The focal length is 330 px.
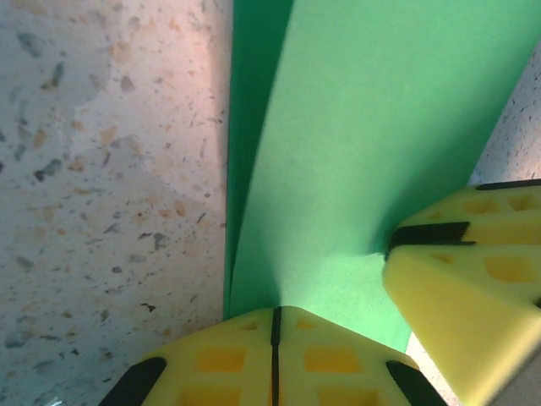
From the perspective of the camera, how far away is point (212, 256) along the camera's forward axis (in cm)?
7.3

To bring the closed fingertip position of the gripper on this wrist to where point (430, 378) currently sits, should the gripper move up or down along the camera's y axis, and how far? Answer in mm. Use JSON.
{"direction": "down", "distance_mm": 80}

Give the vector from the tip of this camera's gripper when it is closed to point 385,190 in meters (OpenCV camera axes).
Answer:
(0.033, -0.038, 0.003)

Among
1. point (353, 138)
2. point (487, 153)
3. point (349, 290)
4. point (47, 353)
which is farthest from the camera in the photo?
point (487, 153)

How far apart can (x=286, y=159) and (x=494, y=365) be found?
0.065 meters

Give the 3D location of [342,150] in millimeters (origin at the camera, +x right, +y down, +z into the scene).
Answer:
(18, -13, 80)

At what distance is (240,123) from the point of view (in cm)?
6.3

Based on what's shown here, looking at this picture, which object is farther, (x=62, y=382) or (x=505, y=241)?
(x=505, y=241)

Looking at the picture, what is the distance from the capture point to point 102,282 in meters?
0.060

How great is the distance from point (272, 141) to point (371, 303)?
8.1 centimetres

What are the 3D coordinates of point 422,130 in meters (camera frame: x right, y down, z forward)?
(0.044, -0.021, 0.094)

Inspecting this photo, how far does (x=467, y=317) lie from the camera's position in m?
0.077

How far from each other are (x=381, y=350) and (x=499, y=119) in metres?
0.116

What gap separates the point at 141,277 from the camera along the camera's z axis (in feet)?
0.212

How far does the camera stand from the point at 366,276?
0.110 m

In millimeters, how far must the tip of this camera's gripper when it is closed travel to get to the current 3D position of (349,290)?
29

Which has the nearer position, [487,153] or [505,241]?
[505,241]

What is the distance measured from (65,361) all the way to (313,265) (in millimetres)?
59

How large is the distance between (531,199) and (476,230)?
0.023 meters

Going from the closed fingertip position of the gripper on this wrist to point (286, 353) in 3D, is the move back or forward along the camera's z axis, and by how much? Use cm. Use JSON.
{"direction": "back", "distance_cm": 2.9}

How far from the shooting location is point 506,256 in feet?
0.266

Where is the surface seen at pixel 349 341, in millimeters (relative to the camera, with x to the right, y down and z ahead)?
(17, 29, 69)

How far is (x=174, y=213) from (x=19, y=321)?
3.1 cm

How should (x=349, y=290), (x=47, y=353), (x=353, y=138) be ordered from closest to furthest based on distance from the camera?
1. (x=47, y=353)
2. (x=353, y=138)
3. (x=349, y=290)

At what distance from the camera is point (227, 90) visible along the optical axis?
61 mm

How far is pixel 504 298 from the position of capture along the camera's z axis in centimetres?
7.0

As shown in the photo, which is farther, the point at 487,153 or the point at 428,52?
the point at 487,153
